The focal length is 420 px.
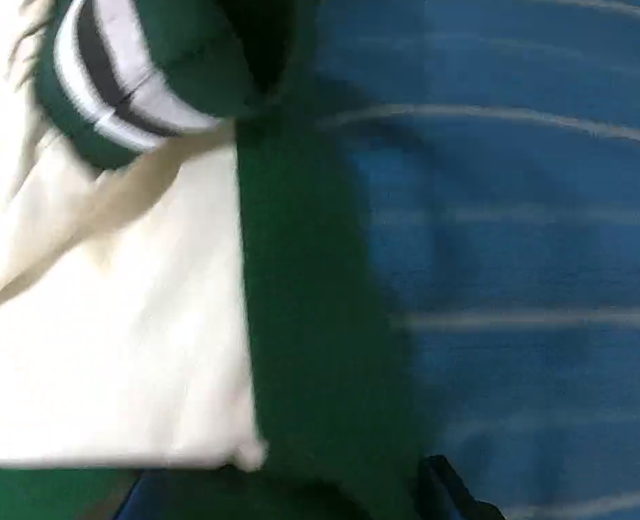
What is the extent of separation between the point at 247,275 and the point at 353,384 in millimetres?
39

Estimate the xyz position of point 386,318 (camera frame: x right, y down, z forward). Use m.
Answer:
(0.018, 0.015, 0.112)

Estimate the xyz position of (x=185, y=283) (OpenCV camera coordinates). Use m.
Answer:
(-0.036, 0.006, 0.108)

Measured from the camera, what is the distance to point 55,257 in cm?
11.3

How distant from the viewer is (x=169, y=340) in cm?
10.7

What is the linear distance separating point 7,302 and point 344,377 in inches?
4.45

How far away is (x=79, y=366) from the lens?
0.108 metres

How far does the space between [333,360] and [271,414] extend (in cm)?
2.1

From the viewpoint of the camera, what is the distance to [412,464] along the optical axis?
10.4 centimetres

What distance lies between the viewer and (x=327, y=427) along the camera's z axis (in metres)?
0.102

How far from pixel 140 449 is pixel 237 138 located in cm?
9.2

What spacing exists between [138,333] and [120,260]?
2.2 centimetres

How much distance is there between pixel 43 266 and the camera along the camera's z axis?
0.373 ft

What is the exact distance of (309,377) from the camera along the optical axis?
0.344 feet

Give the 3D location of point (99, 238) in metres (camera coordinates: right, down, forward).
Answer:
(-0.064, -0.009, 0.112)

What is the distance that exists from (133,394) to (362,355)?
6.4 cm

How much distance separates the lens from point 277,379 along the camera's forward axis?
10.4 centimetres

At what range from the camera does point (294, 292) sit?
4.27 inches
